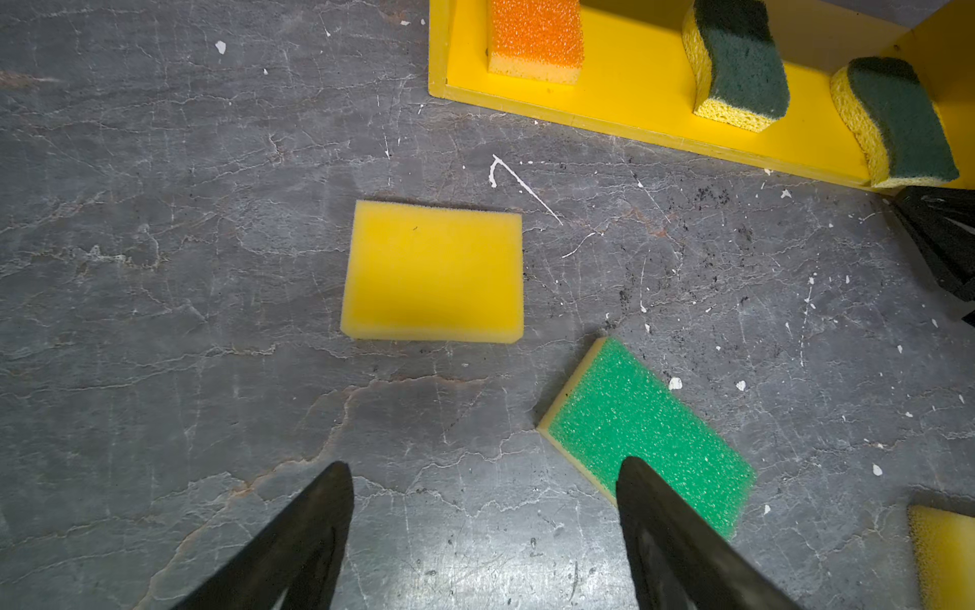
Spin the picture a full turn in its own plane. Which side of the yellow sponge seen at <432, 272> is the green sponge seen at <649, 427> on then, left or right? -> Right.
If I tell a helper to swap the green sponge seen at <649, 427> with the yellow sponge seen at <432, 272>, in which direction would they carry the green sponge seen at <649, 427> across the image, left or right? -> Left.
